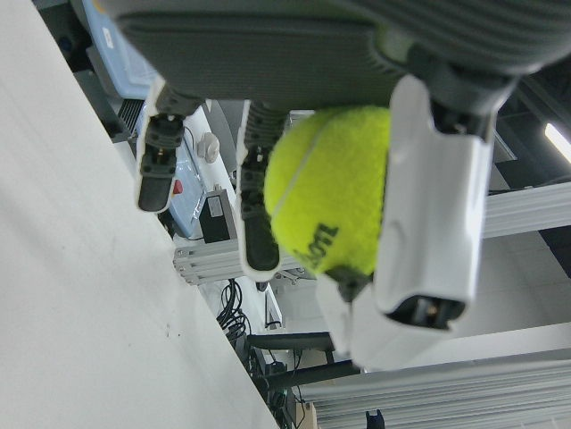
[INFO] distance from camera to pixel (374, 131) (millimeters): 107
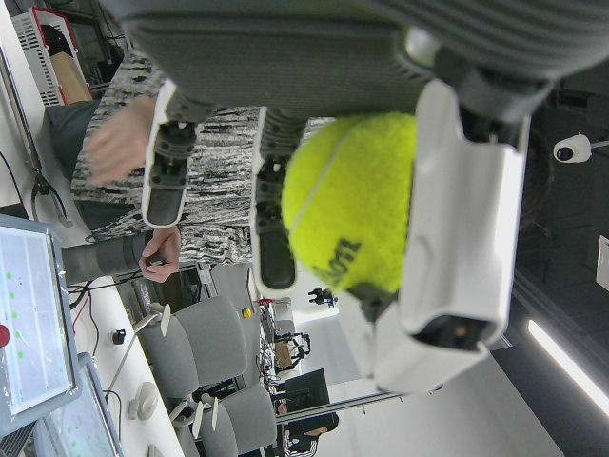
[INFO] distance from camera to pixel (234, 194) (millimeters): 1004
